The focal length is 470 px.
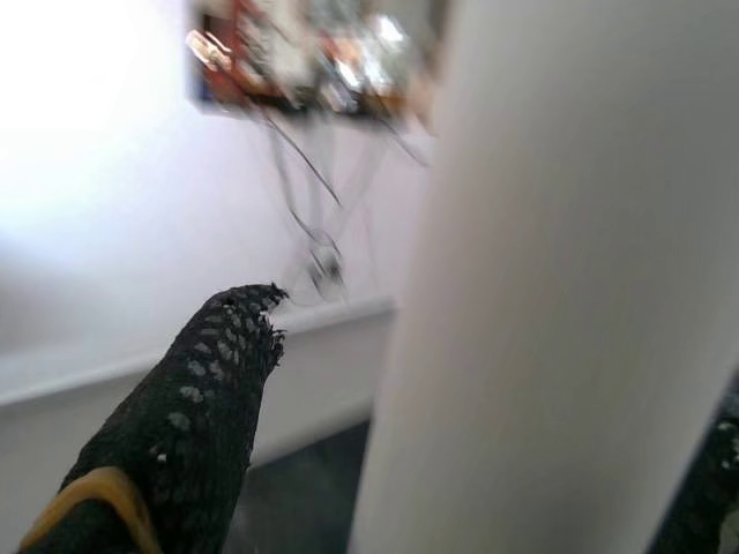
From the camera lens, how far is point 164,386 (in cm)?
6.6

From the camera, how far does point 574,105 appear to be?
0.05m

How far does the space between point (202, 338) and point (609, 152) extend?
2.52 inches

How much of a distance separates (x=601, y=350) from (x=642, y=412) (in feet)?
0.03

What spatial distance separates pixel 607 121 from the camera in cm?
5.2

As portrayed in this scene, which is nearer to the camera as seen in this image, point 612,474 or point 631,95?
point 612,474

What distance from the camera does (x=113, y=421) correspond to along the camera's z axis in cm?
6.4

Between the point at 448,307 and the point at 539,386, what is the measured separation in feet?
0.05

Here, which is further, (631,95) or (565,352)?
(631,95)

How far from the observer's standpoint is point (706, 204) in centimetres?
5.1

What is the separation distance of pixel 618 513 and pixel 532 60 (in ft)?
0.22

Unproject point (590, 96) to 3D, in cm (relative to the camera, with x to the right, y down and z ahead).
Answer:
(2.5, -2.2, 5.5)

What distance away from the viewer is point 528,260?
0.192 ft

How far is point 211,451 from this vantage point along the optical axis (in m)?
0.06

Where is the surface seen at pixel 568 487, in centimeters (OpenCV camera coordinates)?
(2.6, 2.9, 6.3)

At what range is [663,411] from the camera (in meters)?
0.06

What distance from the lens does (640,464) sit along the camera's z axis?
6.1 centimetres

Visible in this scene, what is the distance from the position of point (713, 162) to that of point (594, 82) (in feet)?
0.16

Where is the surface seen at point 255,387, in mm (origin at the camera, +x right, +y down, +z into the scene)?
(-21, 19, 80)

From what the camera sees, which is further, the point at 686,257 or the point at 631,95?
the point at 631,95
